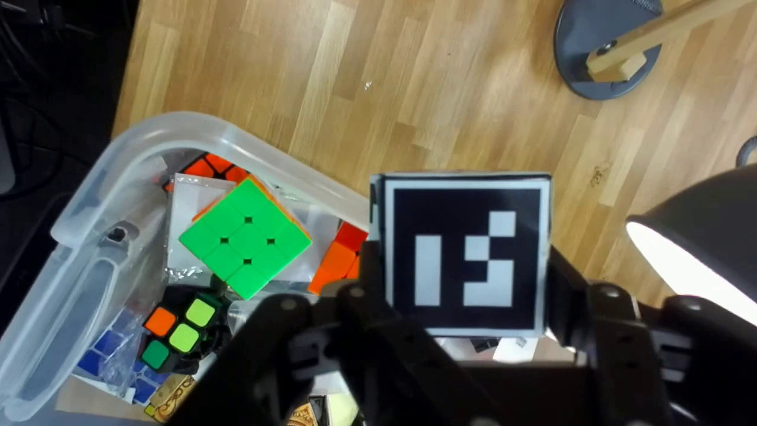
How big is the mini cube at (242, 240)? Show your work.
True size ≈ 5.7 cm
Opposite edges: (211, 270), (280, 205)
Size in pixels = √((280 − 211)² + (270 − 205)²) = 95 px
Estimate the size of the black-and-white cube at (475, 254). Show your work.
True size ≈ 5.5 cm
Opposite edges: (383, 254), (547, 254)
Size in pixels = 547 − 383 = 164 px
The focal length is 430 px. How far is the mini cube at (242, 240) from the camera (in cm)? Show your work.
Depth = focal length × true size / size in pixels = 430 × 5.7 / 95 = 25.8 cm
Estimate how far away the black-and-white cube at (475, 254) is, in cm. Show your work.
Depth = focal length × true size / size in pixels = 430 × 5.5 / 164 = 14.4 cm
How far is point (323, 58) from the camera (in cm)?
47.0
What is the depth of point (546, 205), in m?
0.144
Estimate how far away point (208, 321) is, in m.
0.291
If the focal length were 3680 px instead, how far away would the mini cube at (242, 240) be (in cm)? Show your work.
Depth = focal length × true size / size in pixels = 3680 × 5.7 / 95 = 220.8 cm
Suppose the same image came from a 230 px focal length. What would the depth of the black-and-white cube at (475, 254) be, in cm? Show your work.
Depth = focal length × true size / size in pixels = 230 × 5.5 / 164 = 7.7 cm
